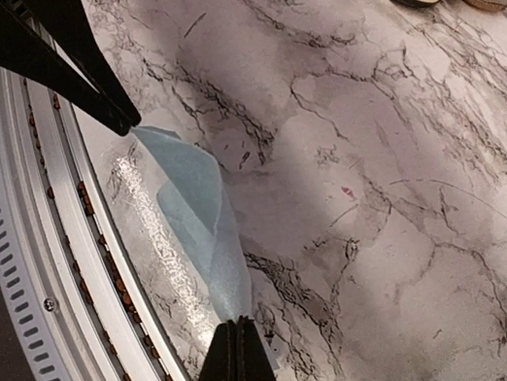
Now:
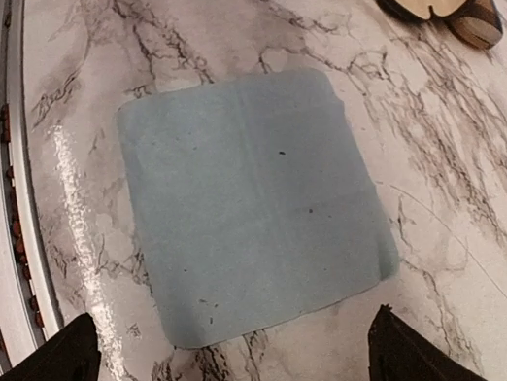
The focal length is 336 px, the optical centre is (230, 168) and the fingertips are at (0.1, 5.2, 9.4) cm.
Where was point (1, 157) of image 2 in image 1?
[90, 228]
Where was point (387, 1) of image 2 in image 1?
out of view
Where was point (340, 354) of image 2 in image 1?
[406, 337]
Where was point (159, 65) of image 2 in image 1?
[205, 120]
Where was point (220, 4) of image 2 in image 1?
[243, 44]
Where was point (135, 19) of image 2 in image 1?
[171, 80]
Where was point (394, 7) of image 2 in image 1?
out of view
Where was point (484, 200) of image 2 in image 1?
out of view
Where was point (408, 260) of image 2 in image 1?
[456, 244]
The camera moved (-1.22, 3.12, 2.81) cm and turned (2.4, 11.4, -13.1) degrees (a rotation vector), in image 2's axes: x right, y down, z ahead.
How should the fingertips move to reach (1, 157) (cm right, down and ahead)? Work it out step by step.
Same point in image 1: (90, 228)
Lens distortion: too large to triangulate
Depth by eye ≈ 17.5 cm
Right of the camera ≈ -14.2 cm
Down from the camera ≈ -0.6 cm
From the fingertips = (right, down, depth) - fingertips = (-14.2, -0.6, 17.5) - (0.1, 5.2, 9.4) = (-14.3, -5.8, 8.1) cm
Between the fingers? no
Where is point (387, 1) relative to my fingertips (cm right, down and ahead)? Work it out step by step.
Same point in image 1: out of view, so can't triangulate
Depth by eye ≈ 21.7 cm
Right of the camera ≈ 12.0 cm
Down from the camera ≈ -12.8 cm
From the fingertips = (right, down, depth) - fingertips = (12.0, -12.8, 21.7) - (0.1, 5.2, 9.4) = (11.9, -18.0, 12.3) cm
Between the fingers? no
